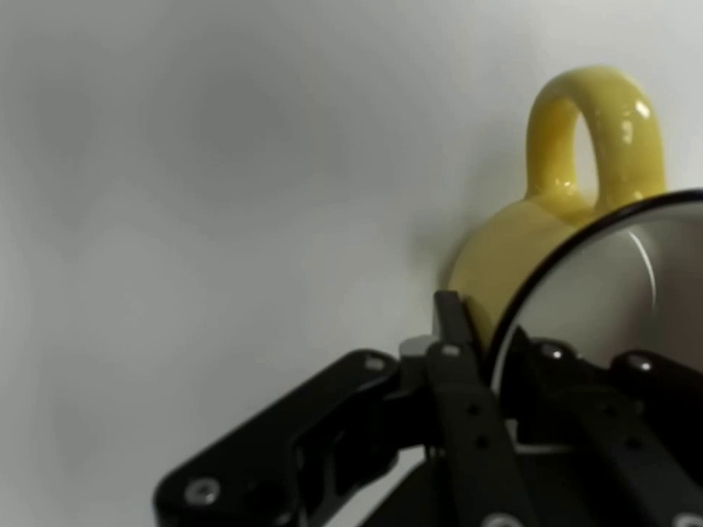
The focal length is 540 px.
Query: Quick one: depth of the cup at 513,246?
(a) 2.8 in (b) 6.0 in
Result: (b)
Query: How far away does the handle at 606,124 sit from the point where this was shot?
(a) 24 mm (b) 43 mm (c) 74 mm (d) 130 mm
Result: (d)
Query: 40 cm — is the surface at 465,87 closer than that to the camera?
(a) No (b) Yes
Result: (b)
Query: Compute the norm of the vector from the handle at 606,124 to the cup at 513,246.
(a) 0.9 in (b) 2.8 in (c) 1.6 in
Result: (c)
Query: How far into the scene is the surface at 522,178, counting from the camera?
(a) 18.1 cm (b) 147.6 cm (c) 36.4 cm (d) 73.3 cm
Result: (a)
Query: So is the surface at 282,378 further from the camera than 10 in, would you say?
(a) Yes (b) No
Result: (b)
